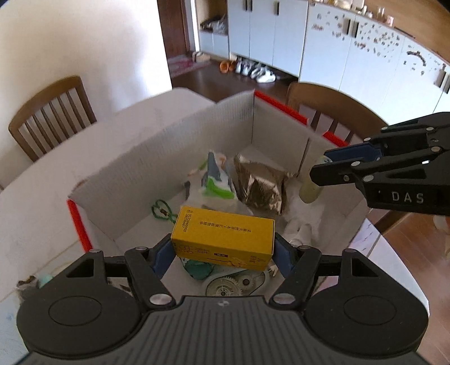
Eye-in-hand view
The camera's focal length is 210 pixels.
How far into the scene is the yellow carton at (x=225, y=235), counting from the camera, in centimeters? 12 cm.
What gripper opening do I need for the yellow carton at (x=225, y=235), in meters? 0.03 m.
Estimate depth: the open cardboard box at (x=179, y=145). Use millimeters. 241 mm.
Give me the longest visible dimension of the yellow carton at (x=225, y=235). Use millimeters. 59 mm.
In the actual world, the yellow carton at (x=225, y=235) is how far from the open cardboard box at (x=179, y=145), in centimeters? 15 cm.
